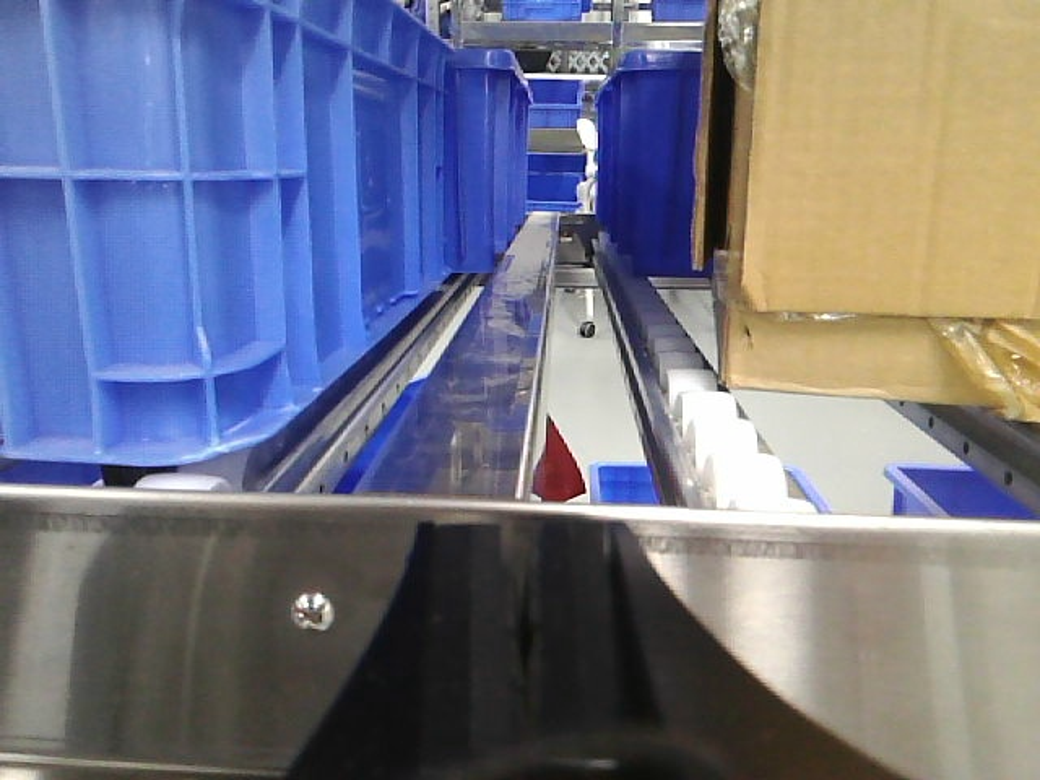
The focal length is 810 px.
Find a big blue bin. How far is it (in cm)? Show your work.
Pixel: (647, 101)
Opposite edges: (647, 51), (650, 275)
Apparent size = √((650 − 647)² + (275 − 51)²) = 224 px
Real size ≈ 17.0 cm
Distance from the camera = focal length × real size / apparent size = 810 × 17.0 / 224 = 61.5 cm
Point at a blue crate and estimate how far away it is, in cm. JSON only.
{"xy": [221, 166], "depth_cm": 23.5}
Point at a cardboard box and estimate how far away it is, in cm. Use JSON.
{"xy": [868, 186], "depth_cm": 30.4}
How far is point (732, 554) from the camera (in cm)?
18.7
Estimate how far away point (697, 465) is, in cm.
28.7
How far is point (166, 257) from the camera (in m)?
0.222
